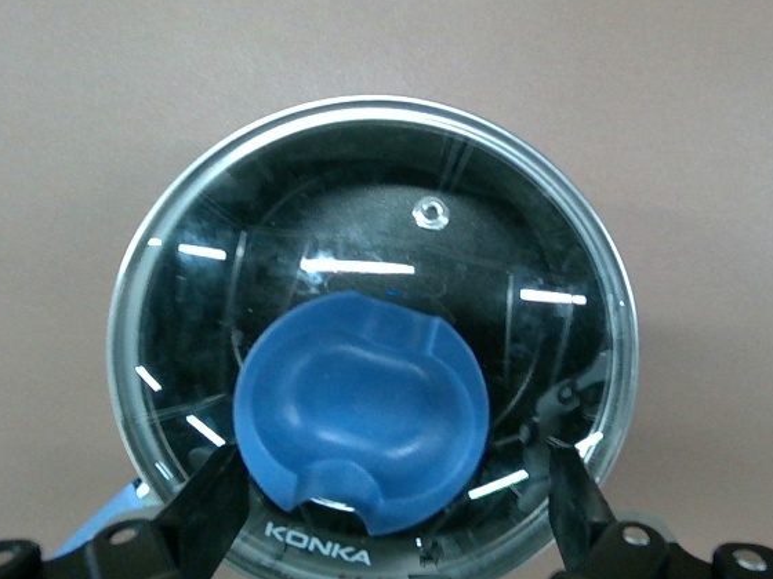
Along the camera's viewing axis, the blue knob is 5.2 inches out.
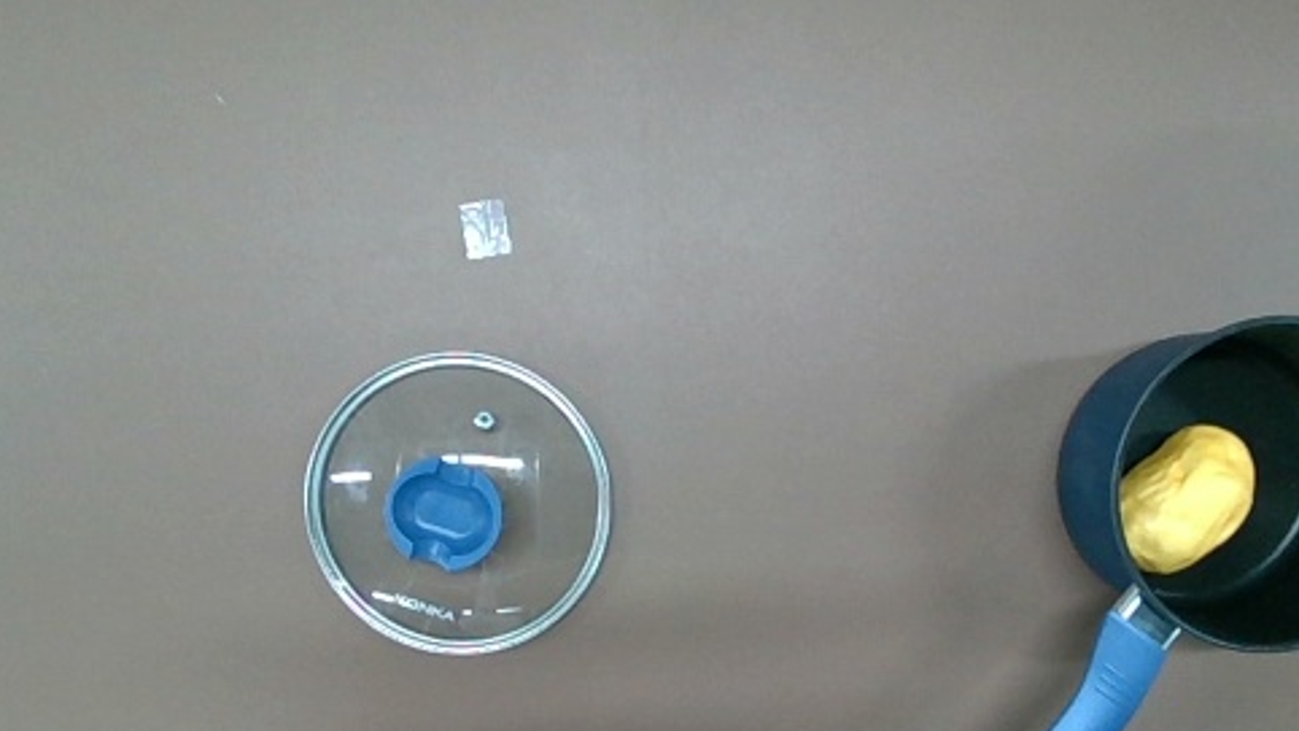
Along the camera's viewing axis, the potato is 21.8 inches out.
